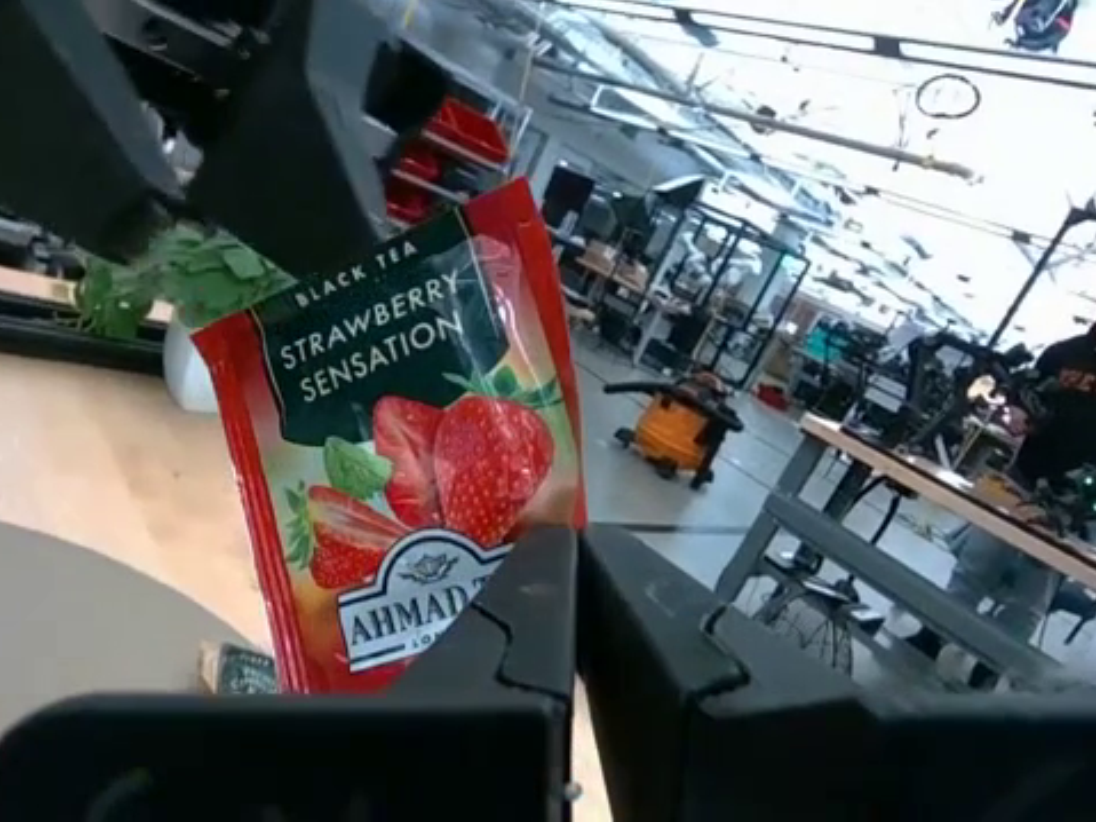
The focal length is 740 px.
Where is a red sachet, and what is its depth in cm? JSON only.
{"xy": [392, 374], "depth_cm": 12.0}
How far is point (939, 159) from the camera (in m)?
4.480
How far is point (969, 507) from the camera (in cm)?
210.4
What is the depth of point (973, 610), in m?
2.301
